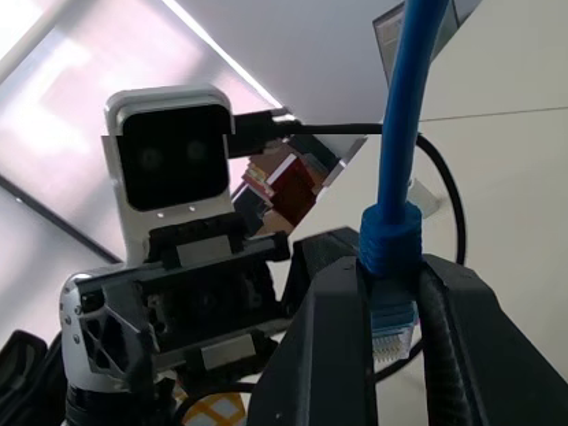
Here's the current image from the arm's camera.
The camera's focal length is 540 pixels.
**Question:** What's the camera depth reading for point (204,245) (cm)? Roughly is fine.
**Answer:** 21 centimeters

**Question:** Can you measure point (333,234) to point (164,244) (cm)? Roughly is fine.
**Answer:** 7 centimeters

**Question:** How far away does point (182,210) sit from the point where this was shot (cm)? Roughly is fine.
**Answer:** 22 centimeters

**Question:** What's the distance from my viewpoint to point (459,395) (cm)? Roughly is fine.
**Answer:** 6 centimeters

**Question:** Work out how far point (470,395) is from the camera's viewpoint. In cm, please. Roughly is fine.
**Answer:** 6 centimeters

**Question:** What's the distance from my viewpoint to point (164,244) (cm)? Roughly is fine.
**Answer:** 21 centimeters

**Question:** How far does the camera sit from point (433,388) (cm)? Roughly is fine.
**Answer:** 7 centimeters

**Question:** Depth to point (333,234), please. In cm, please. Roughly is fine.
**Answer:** 23 centimeters

